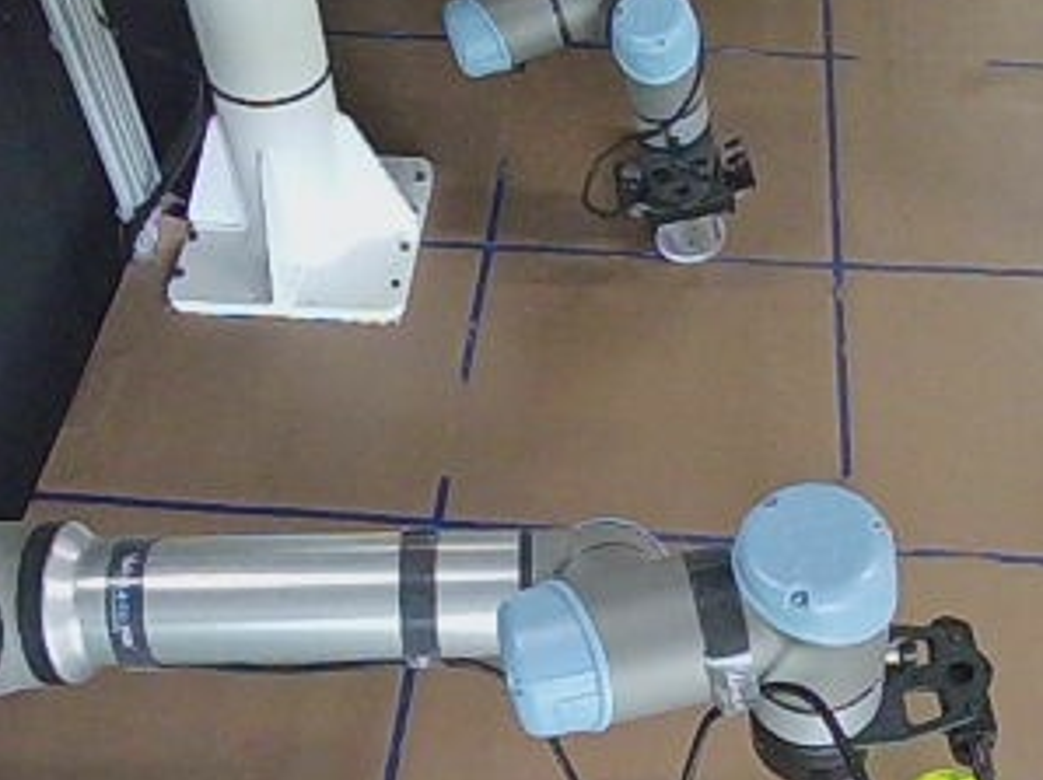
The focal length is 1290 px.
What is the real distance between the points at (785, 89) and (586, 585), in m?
1.224
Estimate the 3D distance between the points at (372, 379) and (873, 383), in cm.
52.6
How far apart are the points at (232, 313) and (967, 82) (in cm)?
97.3
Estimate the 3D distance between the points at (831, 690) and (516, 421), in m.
0.738
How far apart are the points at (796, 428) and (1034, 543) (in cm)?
26.0
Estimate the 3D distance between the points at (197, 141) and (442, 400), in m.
0.385
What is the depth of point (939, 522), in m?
1.255
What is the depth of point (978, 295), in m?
1.440
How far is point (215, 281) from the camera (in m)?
1.421
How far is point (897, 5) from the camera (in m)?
1.771
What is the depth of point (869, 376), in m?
1.366
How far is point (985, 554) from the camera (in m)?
1.232
